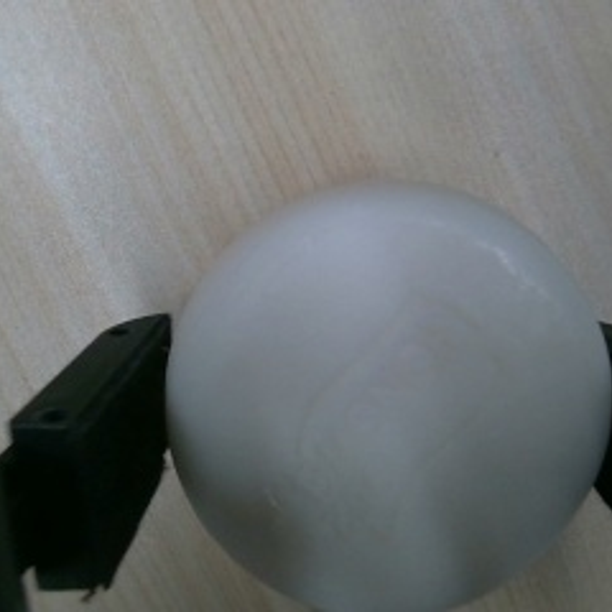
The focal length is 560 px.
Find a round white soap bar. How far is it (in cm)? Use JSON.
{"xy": [391, 391], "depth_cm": 6.6}
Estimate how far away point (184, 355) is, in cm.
7.1
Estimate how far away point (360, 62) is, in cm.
10.2
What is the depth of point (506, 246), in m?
0.07
